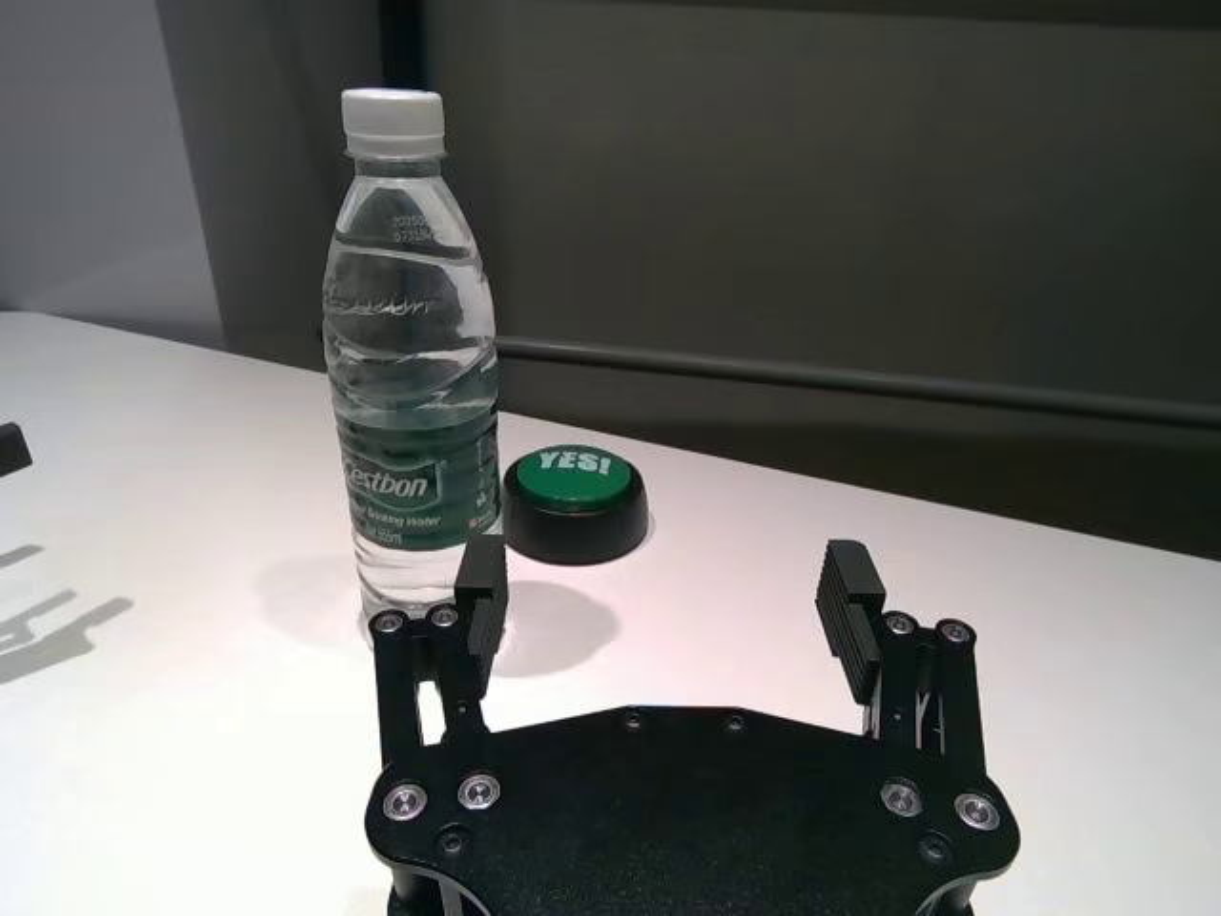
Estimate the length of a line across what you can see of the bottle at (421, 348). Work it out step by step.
Actual size ≈ 6.2 cm
Endpoints: (324, 357), (495, 342)
Apparent size = sqrt((495 - 324)^2 + (357 - 342)^2) = 172 px
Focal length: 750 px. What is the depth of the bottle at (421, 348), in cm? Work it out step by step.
Depth = focal length * actual size / apparent size = 750 * 6.2 / 172 = 27.0 cm
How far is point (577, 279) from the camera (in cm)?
100.1
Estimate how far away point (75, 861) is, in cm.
25.2
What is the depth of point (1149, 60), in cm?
76.9
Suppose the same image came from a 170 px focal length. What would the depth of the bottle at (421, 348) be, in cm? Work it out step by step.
Depth = focal length * actual size / apparent size = 170 * 6.2 / 172 = 6.1 cm
